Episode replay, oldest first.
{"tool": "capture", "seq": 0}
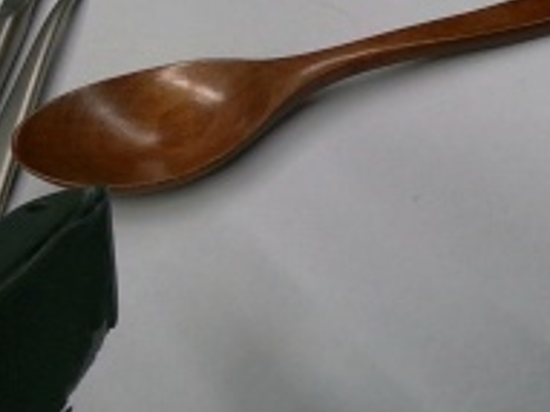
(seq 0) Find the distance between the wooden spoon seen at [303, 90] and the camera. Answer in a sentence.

The camera's distance to the wooden spoon seen at [303, 90] comes out to 16.0 cm.

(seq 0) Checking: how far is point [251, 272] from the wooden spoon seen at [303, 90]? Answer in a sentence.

The distance separating point [251, 272] and the wooden spoon seen at [303, 90] is roughly 4.9 cm.

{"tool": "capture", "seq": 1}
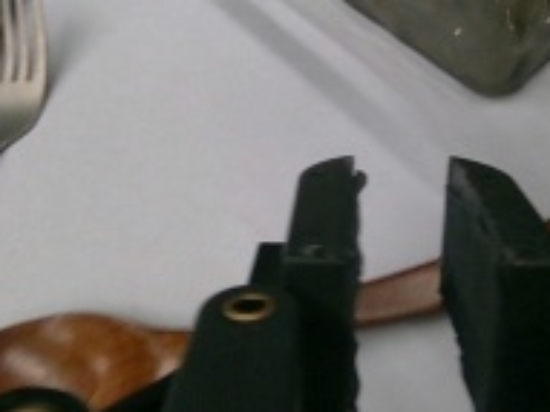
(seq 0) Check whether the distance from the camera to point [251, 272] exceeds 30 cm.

Nope

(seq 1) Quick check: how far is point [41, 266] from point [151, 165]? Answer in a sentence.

The vector from point [41, 266] to point [151, 165] has a length of 4.1 cm.

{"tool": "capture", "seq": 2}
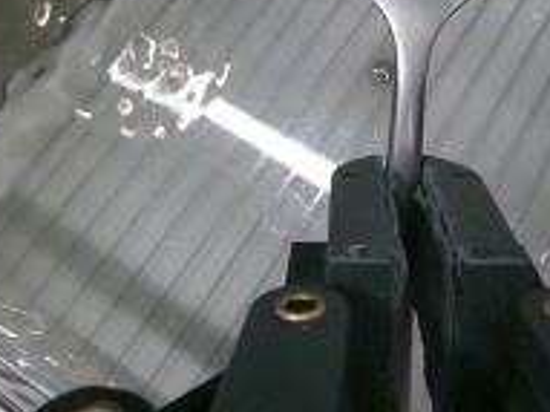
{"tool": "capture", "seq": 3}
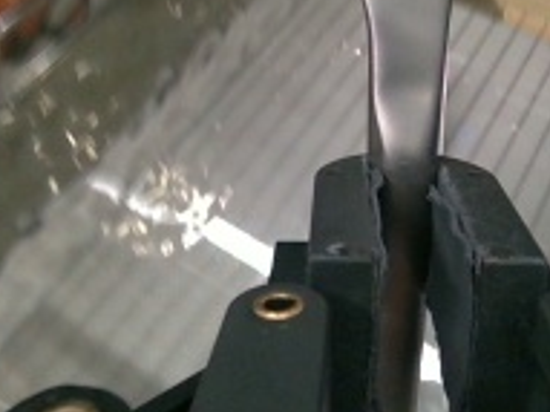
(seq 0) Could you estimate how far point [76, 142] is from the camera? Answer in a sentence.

The distance from the camera to point [76, 142] is 16.0 cm.

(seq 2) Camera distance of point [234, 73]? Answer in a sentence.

The image puts point [234, 73] at a depth of 19.9 cm.

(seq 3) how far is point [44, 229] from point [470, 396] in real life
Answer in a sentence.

The estimated distance from point [44, 229] to point [470, 396] is 18.5 cm.

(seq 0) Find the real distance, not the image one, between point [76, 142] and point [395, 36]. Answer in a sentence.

Taking depth into account, point [76, 142] and point [395, 36] are 8.6 cm apart.

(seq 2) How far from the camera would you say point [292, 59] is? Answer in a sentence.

The z-distance from the camera to point [292, 59] is 19.9 cm.

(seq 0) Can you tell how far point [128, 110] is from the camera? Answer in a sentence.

The depth of point [128, 110] is 16.4 cm.

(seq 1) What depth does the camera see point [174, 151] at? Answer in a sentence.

Along the camera's viewing axis, point [174, 151] is 19.2 cm out.

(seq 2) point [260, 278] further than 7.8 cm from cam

Yep

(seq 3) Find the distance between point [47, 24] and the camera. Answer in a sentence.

The distance from the camera to point [47, 24] is 18.7 cm.

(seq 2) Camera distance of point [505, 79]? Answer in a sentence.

Measured from the camera, point [505, 79] is 19.1 cm away.

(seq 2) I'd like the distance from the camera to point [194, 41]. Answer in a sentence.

Looking through the camera, point [194, 41] is about 20.3 cm away.

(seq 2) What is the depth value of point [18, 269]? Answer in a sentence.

Point [18, 269] is at a depth of 18.7 cm.

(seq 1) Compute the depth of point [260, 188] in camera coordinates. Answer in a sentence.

The camera sees point [260, 188] at a depth of 17.7 cm.

